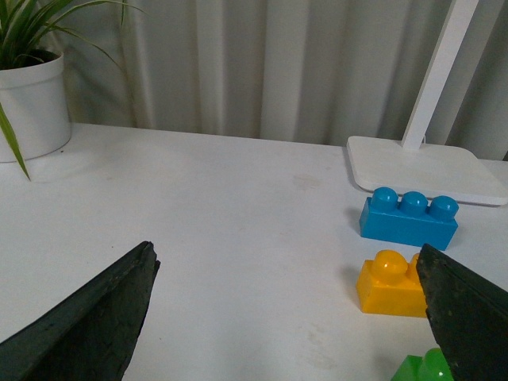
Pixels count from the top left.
[INFO] the yellow block range from camera: 26.7 centimeters
[INFO] horizontal and vertical end effector correction for the yellow block: right by 10.5 centimeters; down by 13.4 centimeters
